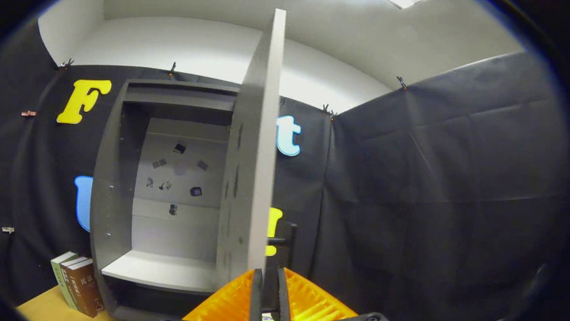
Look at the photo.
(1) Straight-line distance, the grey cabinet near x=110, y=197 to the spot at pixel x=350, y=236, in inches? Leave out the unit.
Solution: 44.9
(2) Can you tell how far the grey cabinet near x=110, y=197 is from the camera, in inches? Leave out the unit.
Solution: 16.8
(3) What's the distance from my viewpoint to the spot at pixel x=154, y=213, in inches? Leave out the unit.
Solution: 24.3
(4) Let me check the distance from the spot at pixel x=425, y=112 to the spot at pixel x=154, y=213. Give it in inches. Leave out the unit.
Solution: 50.7
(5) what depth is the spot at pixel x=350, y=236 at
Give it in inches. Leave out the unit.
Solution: 42.3
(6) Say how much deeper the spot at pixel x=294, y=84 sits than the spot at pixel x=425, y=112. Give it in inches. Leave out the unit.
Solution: 24.6
